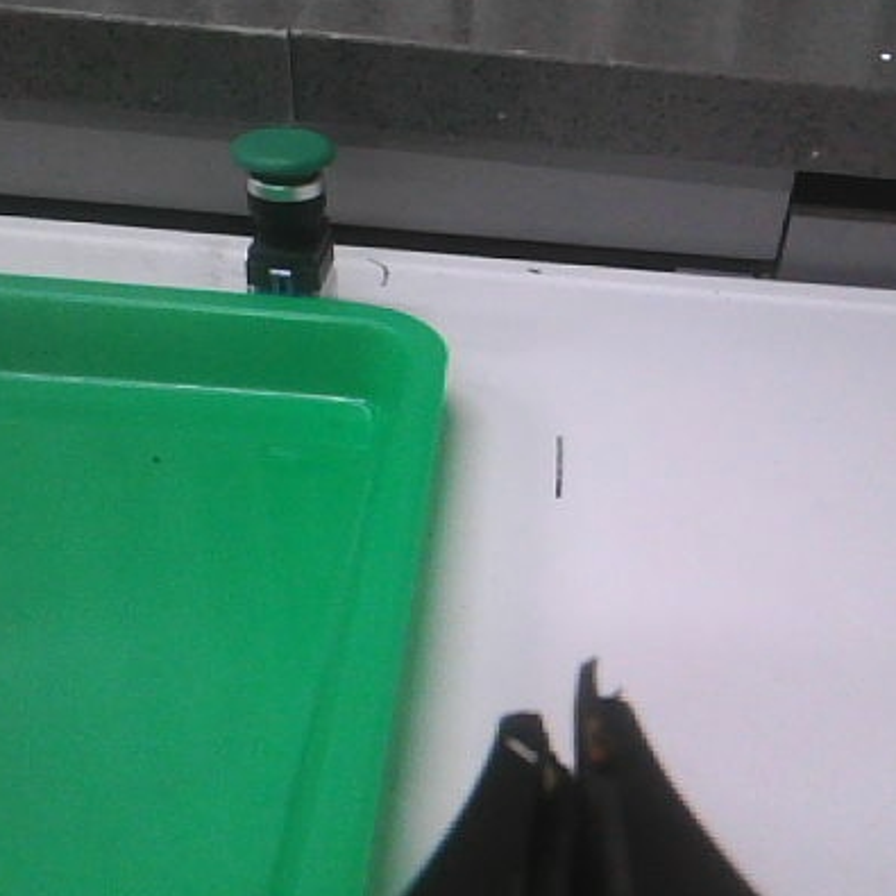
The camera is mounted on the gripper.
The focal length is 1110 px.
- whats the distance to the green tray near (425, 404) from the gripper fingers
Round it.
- 0.26 meters
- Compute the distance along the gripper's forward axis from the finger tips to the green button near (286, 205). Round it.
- 0.33 meters
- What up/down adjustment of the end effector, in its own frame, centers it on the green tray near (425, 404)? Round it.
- Down 0.03 meters
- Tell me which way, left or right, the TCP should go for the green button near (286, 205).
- Left
